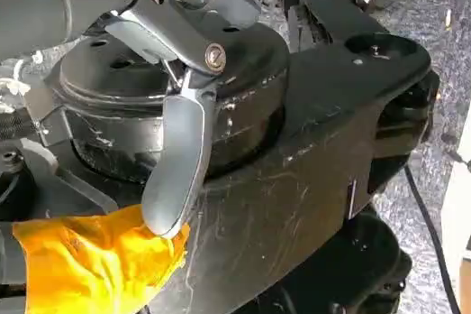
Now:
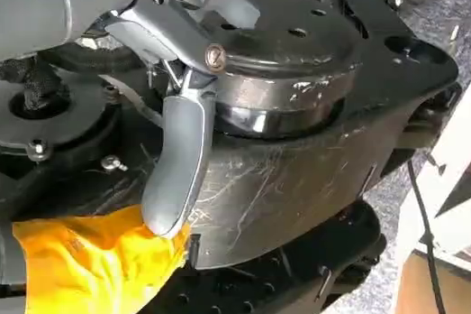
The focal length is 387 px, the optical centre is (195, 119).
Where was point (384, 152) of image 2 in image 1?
[362, 166]
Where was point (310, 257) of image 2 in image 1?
[318, 296]
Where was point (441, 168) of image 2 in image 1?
[469, 164]
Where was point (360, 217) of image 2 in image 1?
[375, 237]
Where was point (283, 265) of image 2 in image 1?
[287, 310]
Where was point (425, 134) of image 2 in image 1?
[406, 137]
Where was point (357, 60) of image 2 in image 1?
[273, 72]
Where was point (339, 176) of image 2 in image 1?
[304, 204]
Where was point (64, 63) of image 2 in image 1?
out of view
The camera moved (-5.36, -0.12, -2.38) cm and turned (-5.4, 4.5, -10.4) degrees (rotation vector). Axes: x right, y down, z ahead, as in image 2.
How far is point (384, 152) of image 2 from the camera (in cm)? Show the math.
Match in image 1: (362, 166)
Lens distortion: small
With the camera's turn undone = (362, 166) rotated by (5.4, -4.5, 10.4) degrees = (318, 154)
Disparity in x = 318 - 384 = -66 px
Pixels from centre = 318 - 195 = 123 px
Depth = (focal length * move right - pixels from centre * move ahead) / disparity = (387 * (-5.36) - 123 * (-2.38)) / (-66) = (-2074.32 - (-292.74)) / (-66) = -1781.58 / (-66) = 27.0 cm
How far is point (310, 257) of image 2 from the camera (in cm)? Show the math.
Match in image 1: (318, 296)
Lens distortion: small
With the camera's turn undone = (318, 296) rotated by (5.4, -4.5, 10.4) degrees = (253, 266)
Disparity in x = 253 - 310 = -57 px
Pixels from centre = 253 - 195 = 58 px
Depth = (focal length * move right - pixels from centre * move ahead) / disparity = (387 * (-5.36) - 58 * (-2.38)) / (-57) = (-2074.32 - (-138.04)) / (-57) = -1936.28 / (-57) = 34.0 cm
